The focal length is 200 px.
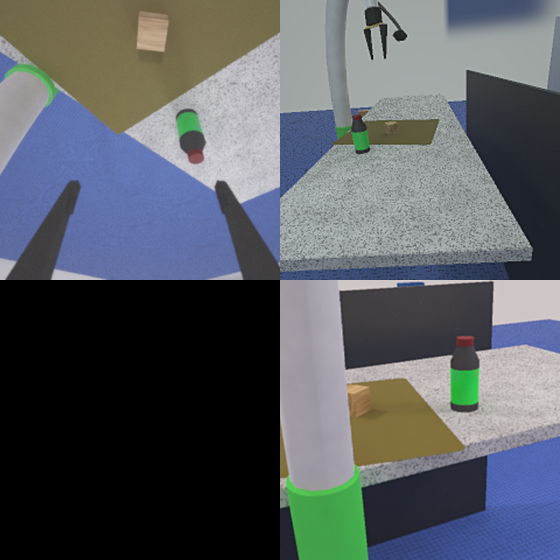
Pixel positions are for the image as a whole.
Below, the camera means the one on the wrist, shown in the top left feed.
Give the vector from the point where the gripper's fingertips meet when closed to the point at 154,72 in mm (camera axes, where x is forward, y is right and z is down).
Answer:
(264, 25, -163)

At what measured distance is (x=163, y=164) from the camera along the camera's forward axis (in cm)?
171.1

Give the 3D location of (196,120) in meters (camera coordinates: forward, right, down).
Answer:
(0.413, 0.122, -0.041)

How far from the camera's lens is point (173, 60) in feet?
1.22

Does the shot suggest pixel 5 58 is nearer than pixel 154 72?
No

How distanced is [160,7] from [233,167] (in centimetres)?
46.8

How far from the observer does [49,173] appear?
6.081 feet

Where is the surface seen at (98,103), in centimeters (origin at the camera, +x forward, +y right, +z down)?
(44.4, -9.3, -8.1)

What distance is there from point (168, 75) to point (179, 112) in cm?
9.3

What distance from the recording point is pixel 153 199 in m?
2.11

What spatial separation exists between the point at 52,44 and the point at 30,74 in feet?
0.23

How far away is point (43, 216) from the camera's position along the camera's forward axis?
2.43 metres

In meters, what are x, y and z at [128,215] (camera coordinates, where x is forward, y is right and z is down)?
(2.366, -0.140, 0.911)

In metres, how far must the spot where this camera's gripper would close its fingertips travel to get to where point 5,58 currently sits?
1.36

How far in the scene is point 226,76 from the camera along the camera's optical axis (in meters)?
0.39

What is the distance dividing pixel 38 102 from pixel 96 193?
5.964 ft

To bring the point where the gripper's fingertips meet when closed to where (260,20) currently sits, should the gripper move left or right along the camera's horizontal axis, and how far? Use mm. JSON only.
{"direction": "right", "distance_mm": 199}

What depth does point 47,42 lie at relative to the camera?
362 mm

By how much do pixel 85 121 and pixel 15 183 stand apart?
1136mm

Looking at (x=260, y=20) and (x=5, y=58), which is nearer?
(x=260, y=20)

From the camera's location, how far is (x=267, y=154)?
53.6 cm

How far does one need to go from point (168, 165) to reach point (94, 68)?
1416 millimetres

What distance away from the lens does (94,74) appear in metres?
0.40
